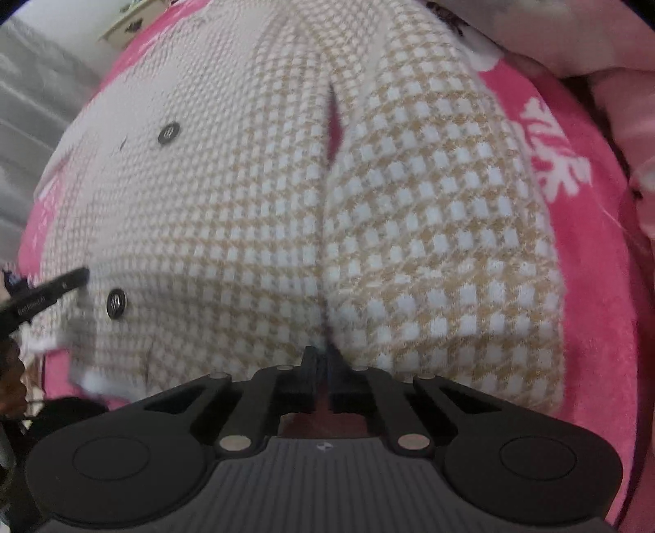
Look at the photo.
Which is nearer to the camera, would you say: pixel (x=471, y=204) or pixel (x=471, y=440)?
pixel (x=471, y=440)
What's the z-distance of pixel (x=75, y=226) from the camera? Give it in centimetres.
30.5 centimetres
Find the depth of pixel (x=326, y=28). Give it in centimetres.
20.7 centimetres
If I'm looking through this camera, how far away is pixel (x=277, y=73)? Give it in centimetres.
21.9 centimetres
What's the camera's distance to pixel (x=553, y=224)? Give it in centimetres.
13.2 centimetres
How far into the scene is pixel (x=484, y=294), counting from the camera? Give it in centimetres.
11.9 centimetres
